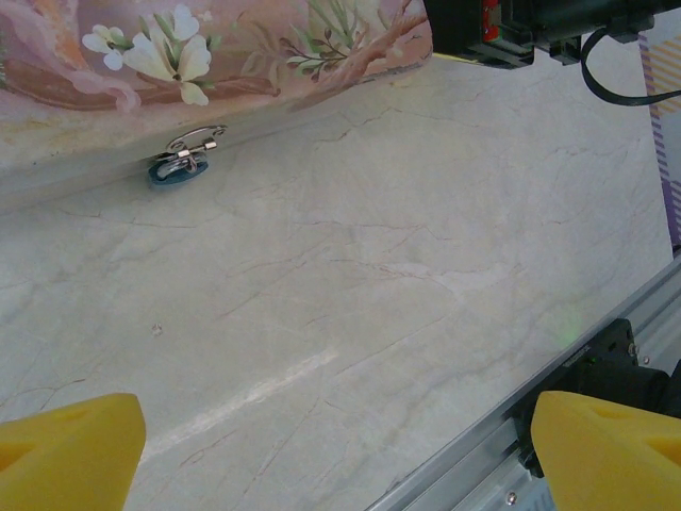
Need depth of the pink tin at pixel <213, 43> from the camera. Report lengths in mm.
140 millimeters
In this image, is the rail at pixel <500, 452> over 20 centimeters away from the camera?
yes
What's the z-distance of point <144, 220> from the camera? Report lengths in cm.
20.6 centimeters
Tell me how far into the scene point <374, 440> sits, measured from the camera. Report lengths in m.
0.275 meters
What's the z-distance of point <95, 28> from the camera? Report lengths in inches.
4.8 inches
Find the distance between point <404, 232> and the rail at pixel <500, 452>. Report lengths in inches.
8.0 inches
